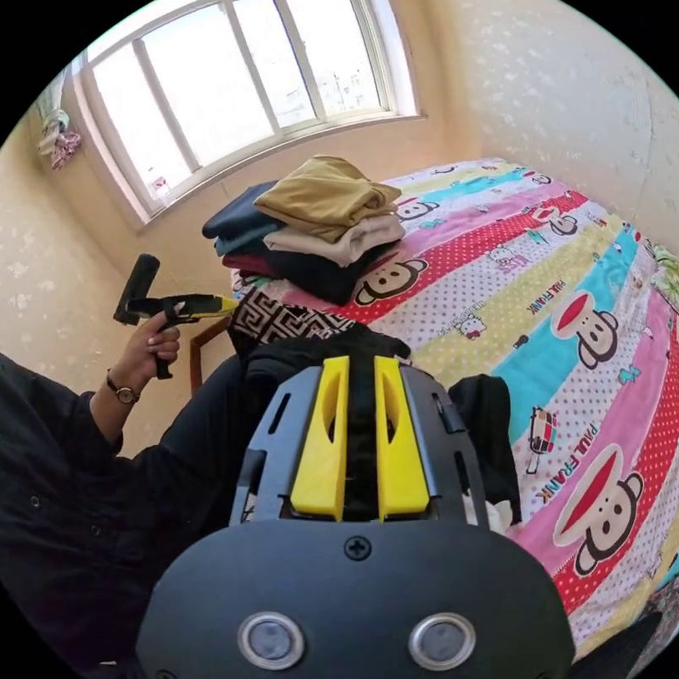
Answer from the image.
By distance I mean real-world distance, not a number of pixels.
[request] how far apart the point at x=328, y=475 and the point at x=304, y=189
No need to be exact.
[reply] 56 cm
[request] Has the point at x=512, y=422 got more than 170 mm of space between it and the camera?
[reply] yes
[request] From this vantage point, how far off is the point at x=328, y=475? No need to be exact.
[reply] 6 cm
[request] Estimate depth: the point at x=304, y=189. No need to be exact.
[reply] 47 cm
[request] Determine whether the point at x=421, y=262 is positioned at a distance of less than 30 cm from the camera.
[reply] no
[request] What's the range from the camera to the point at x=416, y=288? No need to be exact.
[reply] 49 cm
